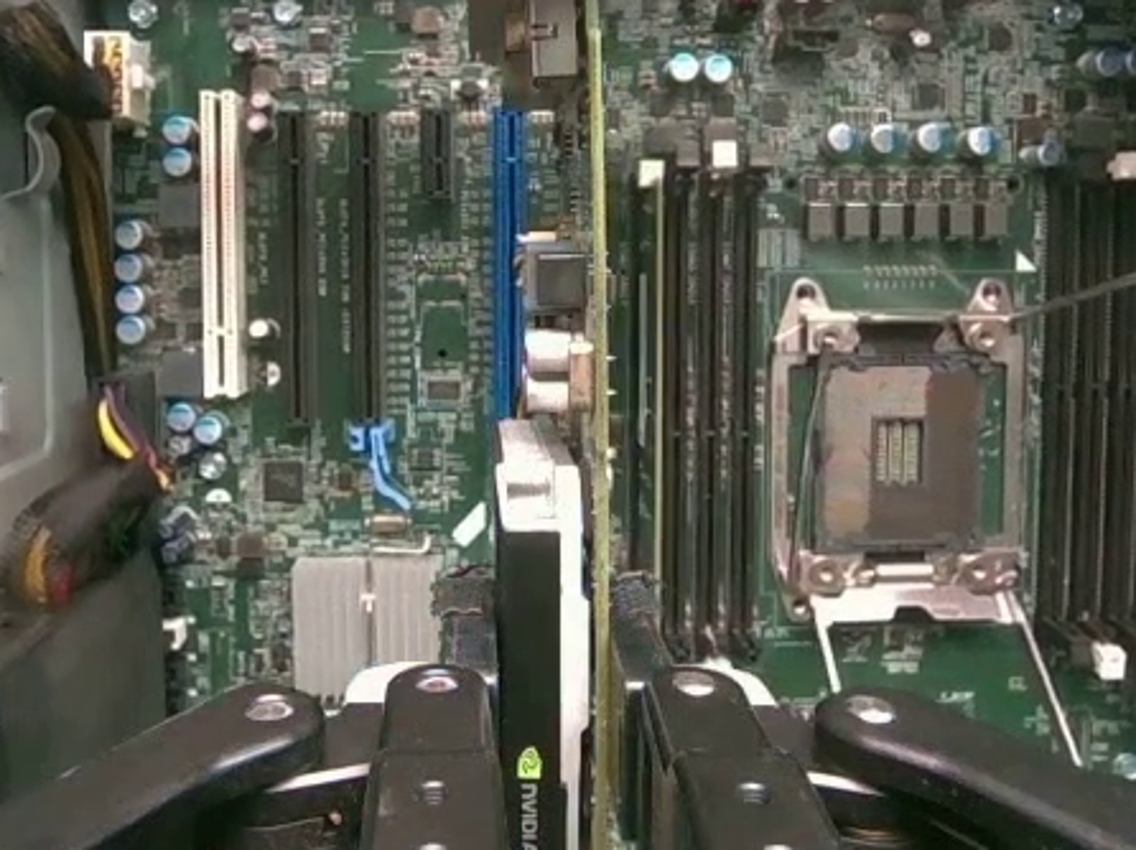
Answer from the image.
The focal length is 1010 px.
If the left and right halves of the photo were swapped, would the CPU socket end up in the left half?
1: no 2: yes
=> 2
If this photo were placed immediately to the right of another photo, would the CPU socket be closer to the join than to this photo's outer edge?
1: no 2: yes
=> 1
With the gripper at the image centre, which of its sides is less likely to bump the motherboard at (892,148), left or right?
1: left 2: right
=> 1
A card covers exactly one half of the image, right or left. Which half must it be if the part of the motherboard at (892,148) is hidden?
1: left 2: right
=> 2
